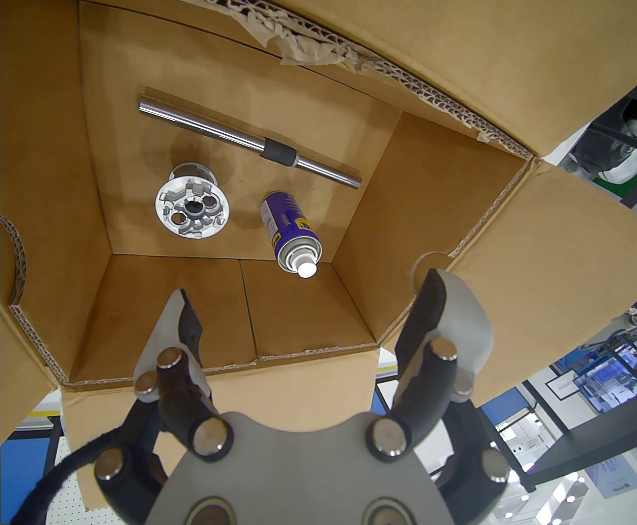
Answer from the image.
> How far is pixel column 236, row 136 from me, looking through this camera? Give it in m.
0.217
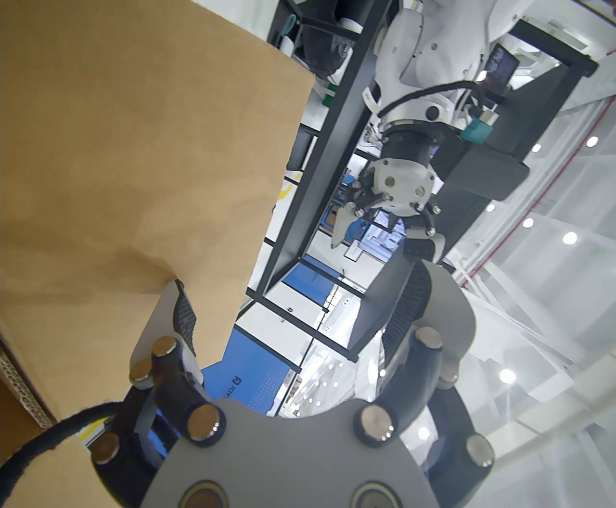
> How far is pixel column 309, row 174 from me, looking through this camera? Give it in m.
0.527
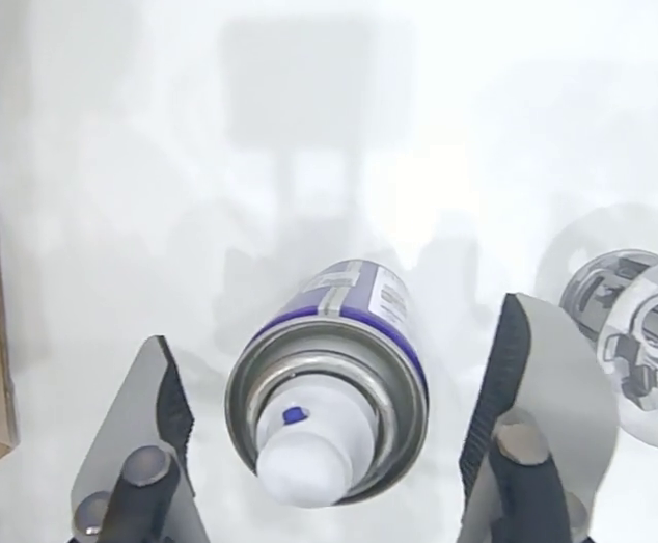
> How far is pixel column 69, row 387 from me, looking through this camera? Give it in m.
0.217
